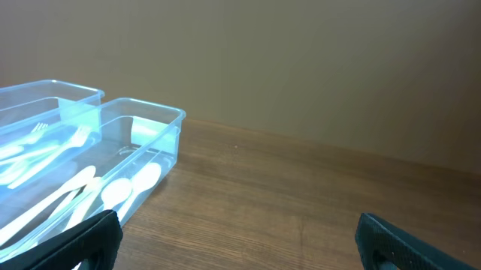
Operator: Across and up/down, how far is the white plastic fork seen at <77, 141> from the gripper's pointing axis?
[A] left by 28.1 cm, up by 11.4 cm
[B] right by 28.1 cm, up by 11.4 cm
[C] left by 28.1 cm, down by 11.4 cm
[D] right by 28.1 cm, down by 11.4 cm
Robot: C
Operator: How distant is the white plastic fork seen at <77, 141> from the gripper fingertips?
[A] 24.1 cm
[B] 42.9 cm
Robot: B
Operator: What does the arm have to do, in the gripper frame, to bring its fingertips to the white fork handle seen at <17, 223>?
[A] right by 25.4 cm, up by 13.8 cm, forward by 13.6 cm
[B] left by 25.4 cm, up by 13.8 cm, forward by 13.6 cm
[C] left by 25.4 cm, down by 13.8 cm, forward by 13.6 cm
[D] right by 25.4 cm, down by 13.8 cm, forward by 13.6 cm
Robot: C
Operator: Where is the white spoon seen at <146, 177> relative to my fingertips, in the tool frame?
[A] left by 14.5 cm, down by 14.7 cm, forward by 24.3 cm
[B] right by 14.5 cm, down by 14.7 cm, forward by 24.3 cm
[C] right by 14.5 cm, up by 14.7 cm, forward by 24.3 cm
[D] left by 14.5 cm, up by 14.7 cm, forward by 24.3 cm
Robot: A
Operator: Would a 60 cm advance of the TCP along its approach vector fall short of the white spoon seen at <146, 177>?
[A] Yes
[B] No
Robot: B
